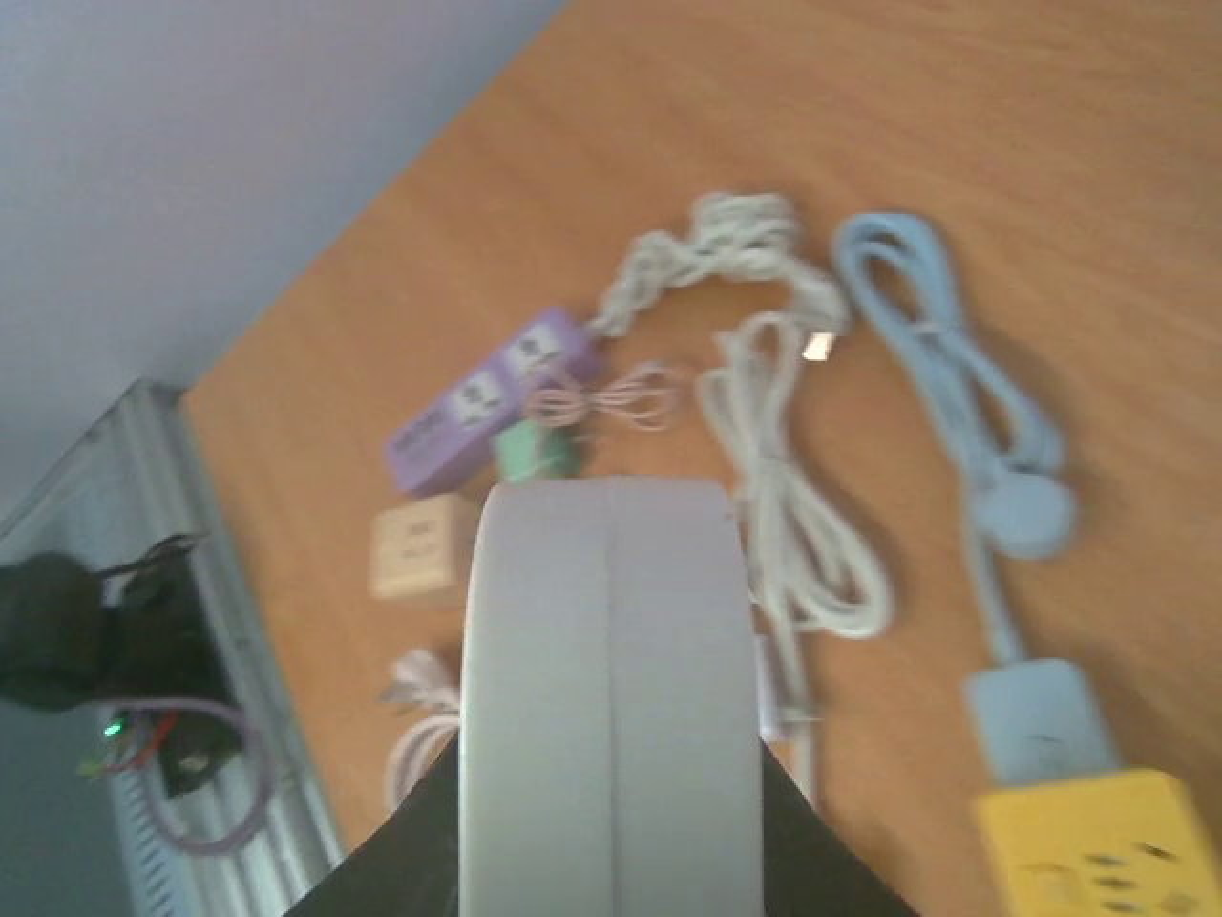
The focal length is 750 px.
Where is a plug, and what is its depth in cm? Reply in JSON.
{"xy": [1043, 723], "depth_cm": 29.9}
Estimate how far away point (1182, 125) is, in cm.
38.5
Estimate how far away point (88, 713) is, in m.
0.59
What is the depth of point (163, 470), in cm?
66.7
